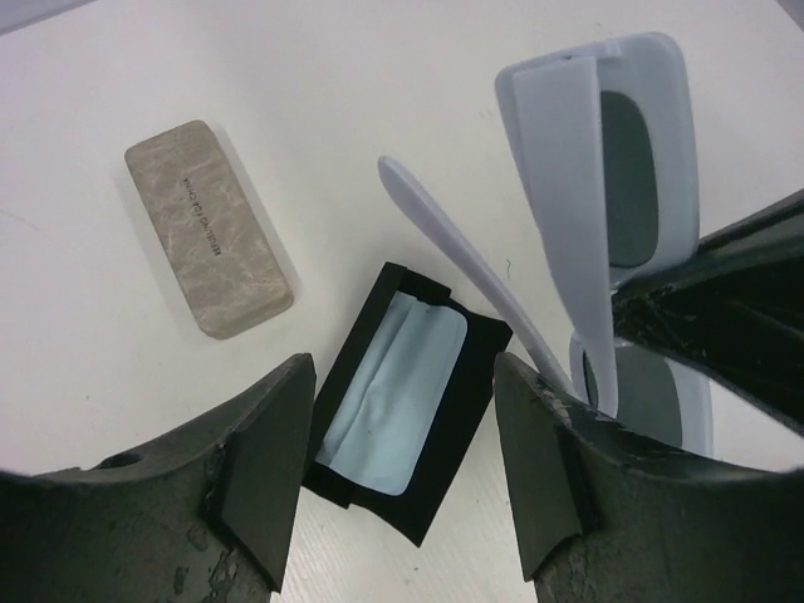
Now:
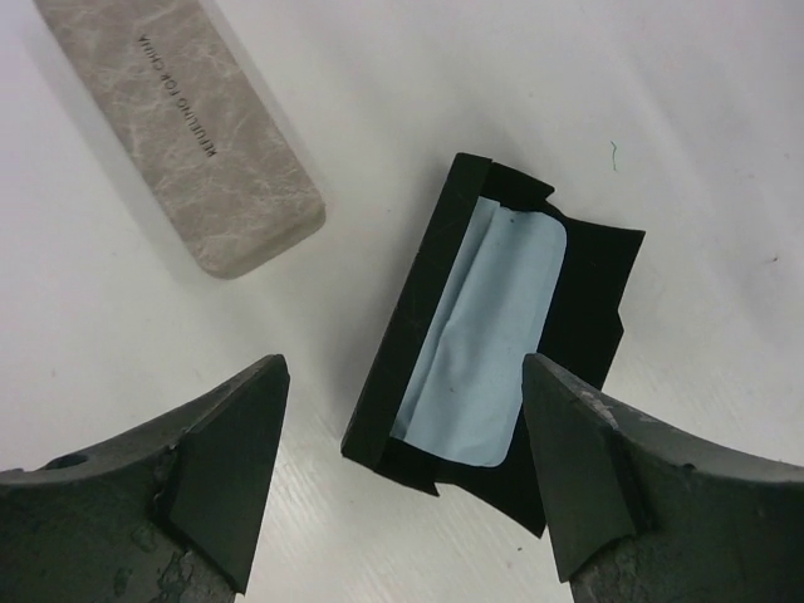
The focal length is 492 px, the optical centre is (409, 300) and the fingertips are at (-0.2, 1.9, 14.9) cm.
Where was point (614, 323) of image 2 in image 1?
[490, 390]
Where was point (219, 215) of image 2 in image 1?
[216, 293]
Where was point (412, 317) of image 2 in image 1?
[342, 374]
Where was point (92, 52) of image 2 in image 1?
[153, 187]
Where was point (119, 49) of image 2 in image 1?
[170, 186]
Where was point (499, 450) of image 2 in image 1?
[401, 482]
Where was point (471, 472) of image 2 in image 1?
[379, 498]
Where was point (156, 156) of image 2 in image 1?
[181, 253]
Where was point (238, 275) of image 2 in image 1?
[224, 338]
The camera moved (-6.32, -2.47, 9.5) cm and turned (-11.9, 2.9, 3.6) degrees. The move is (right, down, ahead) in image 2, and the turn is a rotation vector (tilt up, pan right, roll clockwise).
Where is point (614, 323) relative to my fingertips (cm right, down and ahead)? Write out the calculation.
Same point in image 1: (490, 390)
Lens distortion: small
With the camera's turn undone = (490, 390) rotated by (11.9, -2.9, -3.6) degrees = (466, 282)
Disparity in x = 466 - 614 = -148 px
Pixels from centre = 466 - 409 = 57 px
Depth = (focal length * move right - pixels from centre * move ahead) / disparity = (492 * (-6.32) - 57 * 9.5) / (-148) = (-3109.44 - 541.5) / (-148) = -3650.94 / (-148) = 24.7 cm
Right of the camera = (x - centre x) * depth / focal length = (614 - 409) * 24.7 / 492 = 10.3 cm
Down from the camera = (y - centre y) * depth / focal length = (323 - 300) * 24.7 / 492 = 1.2 cm
Offset = (right, down, depth) - fingertips = (10.3, 1.2, 24.7) - (-0.2, 1.9, 14.9) = (10.5, -0.7, 9.8) cm
Between the fingers? no
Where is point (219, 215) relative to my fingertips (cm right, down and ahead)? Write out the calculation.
Same point in image 1: (216, 293)
Lens distortion: small
With the camera's turn undone = (216, 293) rotated by (11.9, -2.9, -3.6) degrees = (178, 201)
Disparity in x = 178 - 219 = -41 px
Pixels from centre = 178 - 409 = -231 px
Depth = (focal length * move right - pixels from centre * move ahead) / disparity = (492 * (-6.32) - (-231) * 9.5) / (-41) = (-3109.44 - (-2194.5)) / (-41) = -914.94 / (-41) = 22.3 cm
Right of the camera = (x - centre x) * depth / focal length = (219 - 409) * 22.3 / 492 = -8.6 cm
Down from the camera = (y - centre y) * depth / focal length = (215 - 300) * 22.3 / 492 = -3.9 cm
Offset = (right, down, depth) - fingertips = (-8.6, -3.9, 22.3) - (-0.2, 1.9, 14.9) = (-8.4, -5.8, 7.4) cm
Between the fingers? no
